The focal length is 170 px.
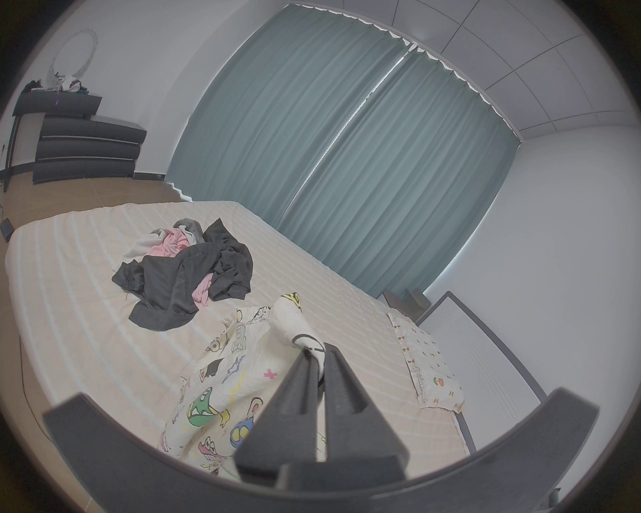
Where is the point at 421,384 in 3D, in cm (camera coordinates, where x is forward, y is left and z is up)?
(63.2, -48.9, -61.3)

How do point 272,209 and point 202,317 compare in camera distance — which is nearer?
point 202,317

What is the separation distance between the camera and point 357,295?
124.9 cm

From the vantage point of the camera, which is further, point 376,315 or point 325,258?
point 325,258

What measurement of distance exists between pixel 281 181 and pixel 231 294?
128.8cm

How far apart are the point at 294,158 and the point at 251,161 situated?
43.8 cm

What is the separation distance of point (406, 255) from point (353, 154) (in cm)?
107.7

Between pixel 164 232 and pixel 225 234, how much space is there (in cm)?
24.4

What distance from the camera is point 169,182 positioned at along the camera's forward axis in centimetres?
165.7

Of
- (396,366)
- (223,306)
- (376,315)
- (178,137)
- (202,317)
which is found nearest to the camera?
(202,317)

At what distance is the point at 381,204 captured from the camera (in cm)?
148.6

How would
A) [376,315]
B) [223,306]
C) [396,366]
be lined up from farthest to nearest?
1. [376,315]
2. [396,366]
3. [223,306]

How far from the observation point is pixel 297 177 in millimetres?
1501

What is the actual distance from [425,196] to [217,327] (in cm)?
178.3

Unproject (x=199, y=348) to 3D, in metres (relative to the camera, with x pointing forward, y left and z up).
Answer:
(0.338, 0.291, -0.223)

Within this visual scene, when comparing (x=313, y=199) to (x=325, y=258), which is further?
(x=325, y=258)

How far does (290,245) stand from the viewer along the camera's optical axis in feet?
4.23

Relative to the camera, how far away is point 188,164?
1.57m

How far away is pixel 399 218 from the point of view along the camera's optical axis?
1.50m

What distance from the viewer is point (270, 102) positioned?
51.21 inches

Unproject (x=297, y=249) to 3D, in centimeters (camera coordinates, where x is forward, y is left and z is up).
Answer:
(130.6, 16.4, 5.4)

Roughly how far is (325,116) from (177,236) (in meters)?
1.57

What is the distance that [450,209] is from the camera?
1.41 meters
